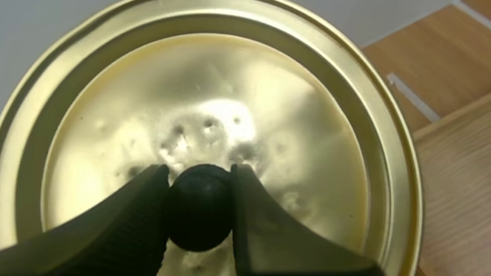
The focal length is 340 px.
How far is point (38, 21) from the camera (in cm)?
26.8
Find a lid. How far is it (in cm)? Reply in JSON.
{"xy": [182, 78], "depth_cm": 14.8}
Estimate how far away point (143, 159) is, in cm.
14.2
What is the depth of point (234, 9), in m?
0.142
